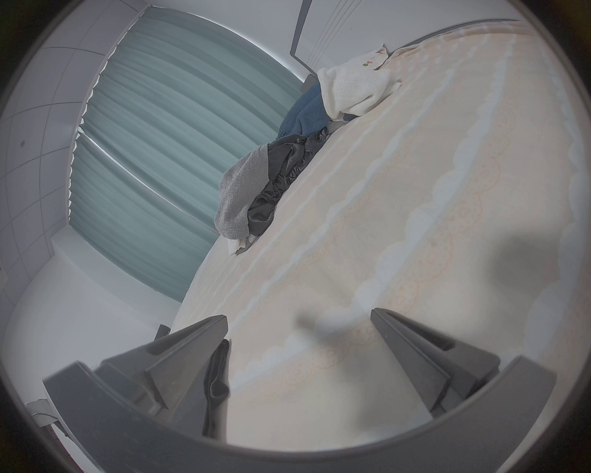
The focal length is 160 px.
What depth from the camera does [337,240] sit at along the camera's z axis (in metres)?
0.124

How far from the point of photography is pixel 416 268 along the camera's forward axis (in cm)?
6.6

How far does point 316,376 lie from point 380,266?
0.072m

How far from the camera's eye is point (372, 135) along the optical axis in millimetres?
169

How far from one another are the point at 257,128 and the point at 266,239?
4.581 feet

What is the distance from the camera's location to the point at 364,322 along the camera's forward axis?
0.072 m

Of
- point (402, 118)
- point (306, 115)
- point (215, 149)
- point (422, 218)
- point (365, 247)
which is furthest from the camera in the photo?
point (215, 149)

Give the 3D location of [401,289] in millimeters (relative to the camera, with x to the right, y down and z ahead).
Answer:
(51, 25, 67)

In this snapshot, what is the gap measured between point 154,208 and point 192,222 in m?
0.484

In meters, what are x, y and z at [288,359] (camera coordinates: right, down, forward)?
(-0.004, 0.084, 0.093)

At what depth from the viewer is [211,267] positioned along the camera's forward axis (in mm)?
648

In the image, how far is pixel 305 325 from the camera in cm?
10.1

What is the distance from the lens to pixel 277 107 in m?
1.163

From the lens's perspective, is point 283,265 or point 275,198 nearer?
point 283,265

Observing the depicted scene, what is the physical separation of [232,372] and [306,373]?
0.106 m

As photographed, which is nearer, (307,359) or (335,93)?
(307,359)

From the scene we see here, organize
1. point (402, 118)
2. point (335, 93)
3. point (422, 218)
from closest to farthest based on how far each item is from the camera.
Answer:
point (422, 218)
point (402, 118)
point (335, 93)

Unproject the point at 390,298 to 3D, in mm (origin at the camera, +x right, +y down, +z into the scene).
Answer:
(47, 30, 69)

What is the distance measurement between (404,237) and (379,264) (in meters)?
0.020

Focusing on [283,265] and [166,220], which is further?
[166,220]

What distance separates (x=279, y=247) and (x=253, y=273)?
2.39 inches

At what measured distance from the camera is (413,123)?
0.378ft

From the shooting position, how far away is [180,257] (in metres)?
1.756
